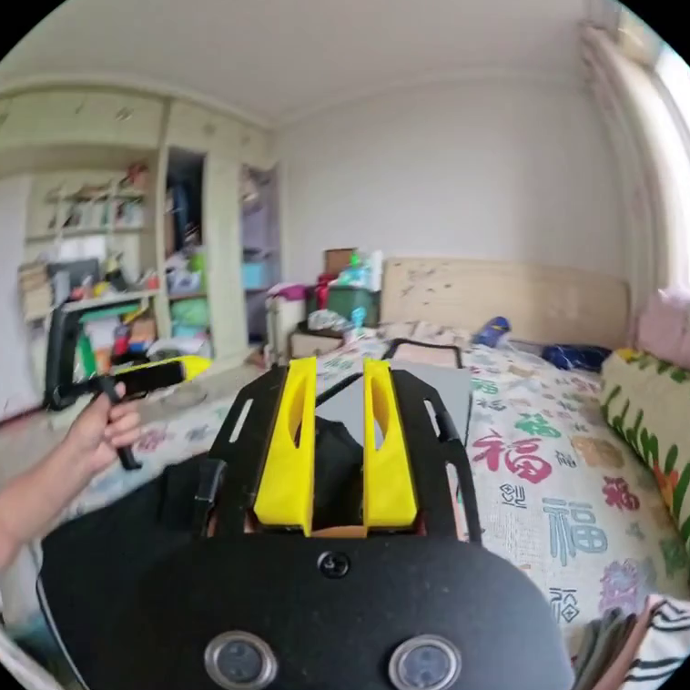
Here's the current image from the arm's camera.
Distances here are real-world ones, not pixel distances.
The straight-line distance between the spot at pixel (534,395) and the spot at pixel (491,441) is 0.68m.
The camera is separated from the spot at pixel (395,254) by 3.21m.
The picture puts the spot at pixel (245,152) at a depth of 3.38m.
